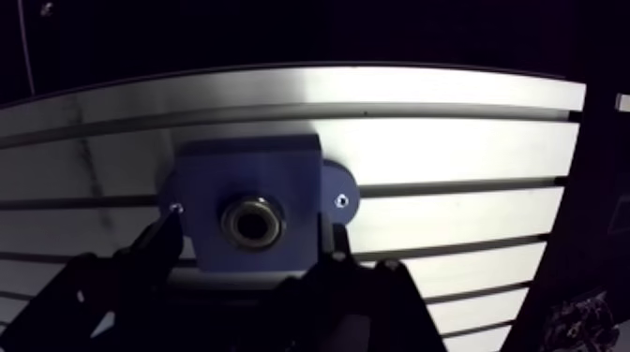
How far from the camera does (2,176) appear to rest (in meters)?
0.19

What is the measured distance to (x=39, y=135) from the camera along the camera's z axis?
0.19 m

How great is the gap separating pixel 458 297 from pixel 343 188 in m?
0.15

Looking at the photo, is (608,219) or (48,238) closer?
(48,238)

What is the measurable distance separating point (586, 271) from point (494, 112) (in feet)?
7.01

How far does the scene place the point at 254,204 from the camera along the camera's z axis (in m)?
0.18

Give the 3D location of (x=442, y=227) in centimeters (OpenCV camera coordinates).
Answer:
(8.8, 2.8, 22.9)

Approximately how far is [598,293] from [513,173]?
2269mm

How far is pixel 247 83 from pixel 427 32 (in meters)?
0.10

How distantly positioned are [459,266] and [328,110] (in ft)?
0.50

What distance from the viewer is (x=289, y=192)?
18.3cm

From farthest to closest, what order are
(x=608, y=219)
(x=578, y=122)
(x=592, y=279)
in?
(x=592, y=279)
(x=608, y=219)
(x=578, y=122)

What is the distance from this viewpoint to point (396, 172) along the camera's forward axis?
209 millimetres

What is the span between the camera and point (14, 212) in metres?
0.21

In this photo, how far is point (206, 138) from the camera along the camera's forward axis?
0.634ft

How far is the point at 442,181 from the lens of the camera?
0.698ft

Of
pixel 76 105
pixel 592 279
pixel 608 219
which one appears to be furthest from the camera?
pixel 592 279

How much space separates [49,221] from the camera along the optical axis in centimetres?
21.2

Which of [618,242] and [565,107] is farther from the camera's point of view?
[618,242]

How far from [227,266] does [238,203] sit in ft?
0.15

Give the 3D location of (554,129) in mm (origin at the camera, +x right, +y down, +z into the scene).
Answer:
(164, -38, 200)

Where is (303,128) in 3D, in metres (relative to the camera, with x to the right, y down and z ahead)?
(-0.004, -0.031, 0.194)

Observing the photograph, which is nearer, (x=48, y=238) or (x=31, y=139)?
(x=31, y=139)
